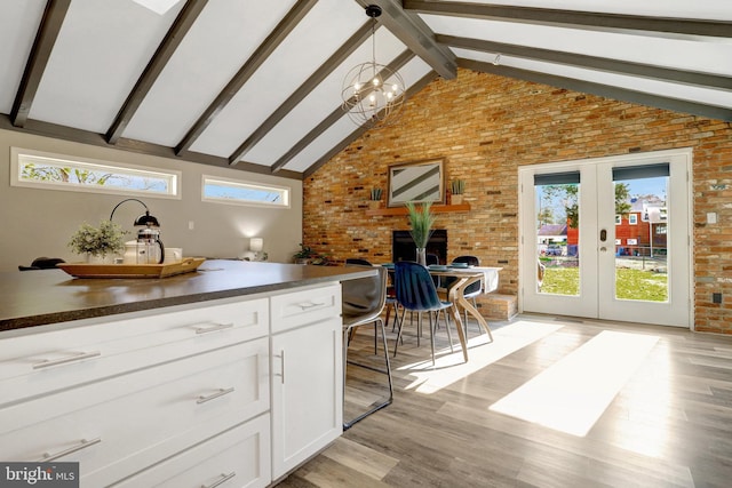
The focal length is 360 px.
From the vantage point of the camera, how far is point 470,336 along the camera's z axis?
398 cm

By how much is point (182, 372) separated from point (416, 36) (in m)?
4.59

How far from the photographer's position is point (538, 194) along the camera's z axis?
16.5 ft

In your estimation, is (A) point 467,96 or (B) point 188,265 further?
(A) point 467,96

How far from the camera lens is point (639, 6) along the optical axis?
2729mm

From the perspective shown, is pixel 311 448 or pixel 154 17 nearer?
pixel 311 448

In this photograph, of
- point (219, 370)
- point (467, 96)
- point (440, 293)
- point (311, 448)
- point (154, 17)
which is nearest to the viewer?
point (219, 370)

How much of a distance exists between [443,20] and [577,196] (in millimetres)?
2783

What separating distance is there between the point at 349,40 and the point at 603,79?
308 cm

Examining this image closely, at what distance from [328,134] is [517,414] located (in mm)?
5466

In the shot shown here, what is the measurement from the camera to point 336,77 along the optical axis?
521cm

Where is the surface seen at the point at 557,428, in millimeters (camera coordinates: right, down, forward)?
(1068, 1026, 2023)

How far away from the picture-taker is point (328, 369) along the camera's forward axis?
1.75 m

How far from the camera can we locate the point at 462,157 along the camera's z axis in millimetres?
5480

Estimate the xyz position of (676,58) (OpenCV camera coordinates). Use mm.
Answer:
(2767, -1651, 3234)

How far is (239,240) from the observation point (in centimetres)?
649

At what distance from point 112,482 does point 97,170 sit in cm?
510

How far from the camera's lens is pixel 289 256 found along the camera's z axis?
24.0 ft

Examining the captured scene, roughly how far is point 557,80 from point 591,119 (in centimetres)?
67

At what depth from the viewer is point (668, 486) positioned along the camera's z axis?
153cm

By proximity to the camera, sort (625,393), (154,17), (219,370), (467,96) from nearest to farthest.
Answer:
1. (219,370)
2. (625,393)
3. (154,17)
4. (467,96)

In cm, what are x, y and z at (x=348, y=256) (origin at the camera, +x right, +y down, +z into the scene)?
(-33, 24, 680)

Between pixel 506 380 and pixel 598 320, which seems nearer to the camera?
pixel 506 380
